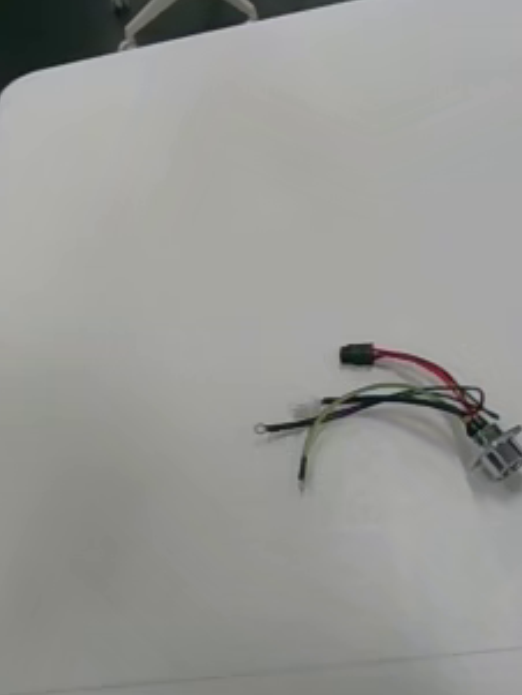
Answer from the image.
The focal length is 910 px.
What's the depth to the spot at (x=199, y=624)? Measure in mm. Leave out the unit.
561
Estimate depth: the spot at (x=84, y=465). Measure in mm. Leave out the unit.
677
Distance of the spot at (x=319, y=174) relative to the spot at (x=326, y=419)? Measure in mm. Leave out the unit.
324
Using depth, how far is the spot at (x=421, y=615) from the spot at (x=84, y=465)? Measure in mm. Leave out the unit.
275
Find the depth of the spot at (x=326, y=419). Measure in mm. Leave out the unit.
666
